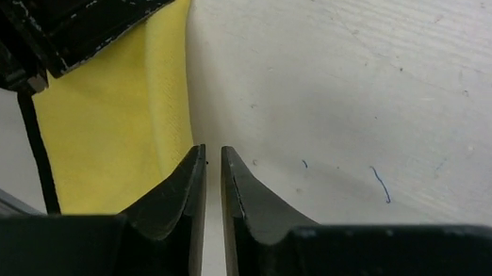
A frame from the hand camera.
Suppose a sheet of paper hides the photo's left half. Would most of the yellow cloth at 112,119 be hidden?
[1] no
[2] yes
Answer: 2
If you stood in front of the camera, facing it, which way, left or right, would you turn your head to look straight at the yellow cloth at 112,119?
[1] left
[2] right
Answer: 2
